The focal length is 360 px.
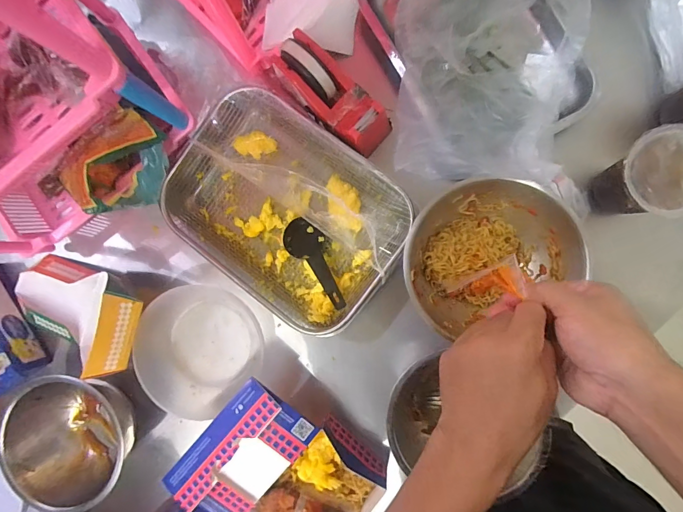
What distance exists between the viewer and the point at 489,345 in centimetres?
28.4

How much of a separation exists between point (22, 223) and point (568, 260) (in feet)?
2.38

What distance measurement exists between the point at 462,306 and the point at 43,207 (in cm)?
63.0

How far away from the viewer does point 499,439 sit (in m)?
0.26

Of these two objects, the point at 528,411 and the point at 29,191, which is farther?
the point at 29,191

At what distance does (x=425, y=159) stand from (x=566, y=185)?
0.18 m

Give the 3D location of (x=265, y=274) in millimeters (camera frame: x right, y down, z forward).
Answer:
(-102, 25, 483)

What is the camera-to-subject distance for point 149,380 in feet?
1.59

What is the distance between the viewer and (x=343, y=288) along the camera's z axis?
46.7 cm

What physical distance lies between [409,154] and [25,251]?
52.2 cm

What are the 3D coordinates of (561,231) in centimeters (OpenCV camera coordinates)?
(24.9, -2.7, 40.6)

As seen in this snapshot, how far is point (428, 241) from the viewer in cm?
45.6

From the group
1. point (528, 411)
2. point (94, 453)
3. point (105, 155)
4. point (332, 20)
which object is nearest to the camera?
point (528, 411)

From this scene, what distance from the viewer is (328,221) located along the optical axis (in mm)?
426

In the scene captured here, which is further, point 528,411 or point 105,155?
point 105,155

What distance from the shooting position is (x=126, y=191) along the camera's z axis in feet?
1.57

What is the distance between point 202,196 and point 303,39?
24.4cm

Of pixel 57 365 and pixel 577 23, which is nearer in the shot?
pixel 577 23

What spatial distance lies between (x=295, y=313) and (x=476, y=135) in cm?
30.3

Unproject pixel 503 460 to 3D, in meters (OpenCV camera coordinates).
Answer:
(0.116, 0.147, 0.258)

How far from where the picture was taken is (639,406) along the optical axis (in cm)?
24.7

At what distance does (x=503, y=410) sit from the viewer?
26.3 cm

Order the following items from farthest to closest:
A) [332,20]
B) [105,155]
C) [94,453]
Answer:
[94,453] > [332,20] > [105,155]
